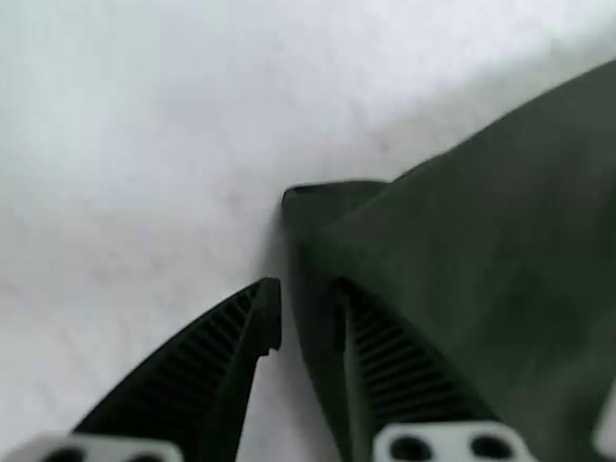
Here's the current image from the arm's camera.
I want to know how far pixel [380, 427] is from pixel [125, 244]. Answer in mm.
104 mm
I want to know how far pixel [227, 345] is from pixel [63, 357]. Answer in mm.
86 mm
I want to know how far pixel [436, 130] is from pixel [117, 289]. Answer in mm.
112 mm
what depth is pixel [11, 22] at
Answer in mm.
136 mm
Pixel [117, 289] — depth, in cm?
15.5 cm
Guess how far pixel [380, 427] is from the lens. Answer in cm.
8.1 cm
